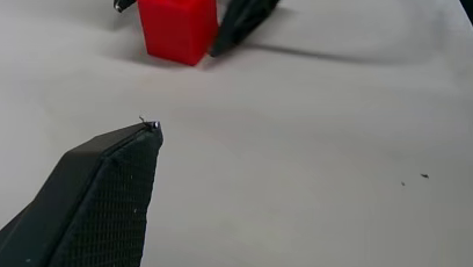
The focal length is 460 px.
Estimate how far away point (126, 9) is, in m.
0.30
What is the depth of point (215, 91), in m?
0.25
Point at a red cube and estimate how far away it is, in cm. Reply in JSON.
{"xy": [176, 5], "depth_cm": 23.0}
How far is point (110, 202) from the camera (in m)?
0.07
